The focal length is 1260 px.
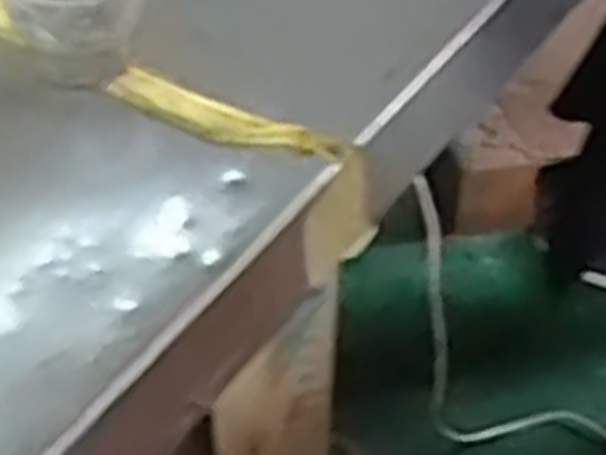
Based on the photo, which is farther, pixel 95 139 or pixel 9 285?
pixel 95 139

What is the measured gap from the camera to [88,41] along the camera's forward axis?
1.711ft

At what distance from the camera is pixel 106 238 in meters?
0.484

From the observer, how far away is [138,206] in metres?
0.496

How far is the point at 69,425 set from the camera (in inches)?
16.71

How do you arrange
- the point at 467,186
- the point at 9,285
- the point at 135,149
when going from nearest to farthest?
1. the point at 9,285
2. the point at 135,149
3. the point at 467,186

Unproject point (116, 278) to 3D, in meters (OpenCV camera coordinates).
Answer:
(-0.069, 0.019, 0.471)

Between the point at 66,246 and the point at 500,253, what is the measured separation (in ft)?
3.105

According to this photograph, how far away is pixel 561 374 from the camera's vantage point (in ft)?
4.040

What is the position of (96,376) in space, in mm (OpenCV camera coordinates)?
(-71, 52, 438)

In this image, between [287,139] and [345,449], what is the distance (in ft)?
2.311

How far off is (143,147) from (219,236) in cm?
6.5

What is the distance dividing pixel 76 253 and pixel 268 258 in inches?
2.86

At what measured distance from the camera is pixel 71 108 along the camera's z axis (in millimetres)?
543

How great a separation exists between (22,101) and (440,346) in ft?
2.192

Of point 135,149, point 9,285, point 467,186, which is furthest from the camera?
point 467,186

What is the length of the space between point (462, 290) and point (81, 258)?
800 millimetres

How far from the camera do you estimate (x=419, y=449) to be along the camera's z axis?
1.191m

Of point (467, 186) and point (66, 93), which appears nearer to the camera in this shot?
point (66, 93)

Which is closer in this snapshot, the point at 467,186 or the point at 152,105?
the point at 152,105

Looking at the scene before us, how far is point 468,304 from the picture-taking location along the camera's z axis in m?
1.239

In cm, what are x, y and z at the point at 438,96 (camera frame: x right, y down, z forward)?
(14.9, -14.3, 137.9)

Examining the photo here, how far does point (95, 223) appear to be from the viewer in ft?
1.606
